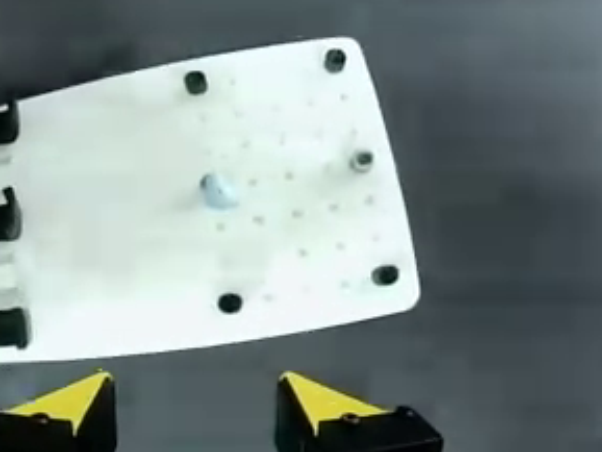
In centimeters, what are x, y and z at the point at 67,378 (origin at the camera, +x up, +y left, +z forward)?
(-8.6, 12.6, 21.0)

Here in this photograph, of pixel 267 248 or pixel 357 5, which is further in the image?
pixel 357 5

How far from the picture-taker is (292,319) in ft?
0.726

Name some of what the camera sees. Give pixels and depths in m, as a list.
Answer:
- board (90, 248): 0.216 m

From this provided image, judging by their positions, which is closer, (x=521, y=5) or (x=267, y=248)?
(x=267, y=248)

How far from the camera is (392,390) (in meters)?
0.226

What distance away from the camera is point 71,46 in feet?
0.792

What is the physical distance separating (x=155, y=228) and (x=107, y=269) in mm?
34

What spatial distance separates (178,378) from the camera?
21.5 centimetres

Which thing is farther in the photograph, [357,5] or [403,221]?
[357,5]

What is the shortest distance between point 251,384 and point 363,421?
144mm

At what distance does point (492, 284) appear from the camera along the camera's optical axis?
0.241 metres

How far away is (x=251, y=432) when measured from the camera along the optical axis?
0.704ft

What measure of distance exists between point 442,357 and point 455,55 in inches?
7.29

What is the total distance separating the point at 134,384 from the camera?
21.2cm

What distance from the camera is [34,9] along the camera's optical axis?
0.245 meters

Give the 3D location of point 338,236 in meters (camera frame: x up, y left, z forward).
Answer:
(-0.005, -0.020, 0.230)

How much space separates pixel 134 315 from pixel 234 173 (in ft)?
0.300
